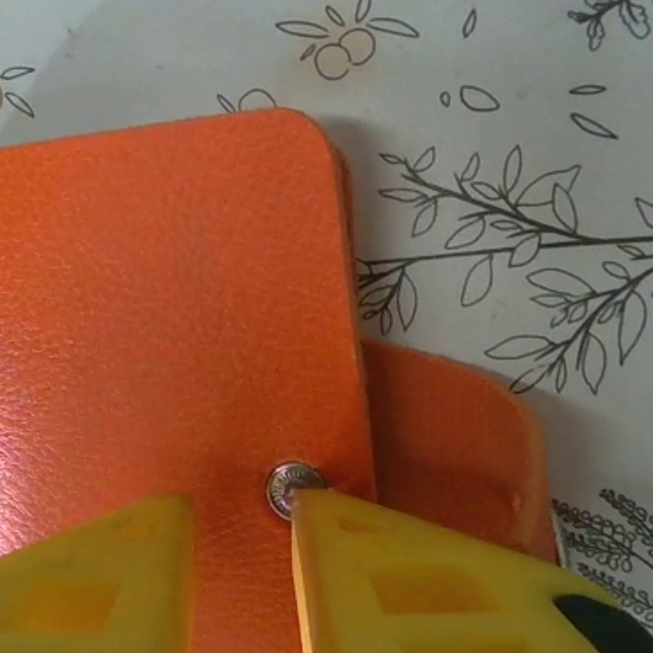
If one arm comes in from the left edge of the photo and another from the right, which arm is farther from the card holder near x=145, y=315, left or right?
[A] right
[B] left
=> A
To centre the card holder near x=145, y=315, which direction would be counterproductive to pan, right or left?
[A] left
[B] right
=> B
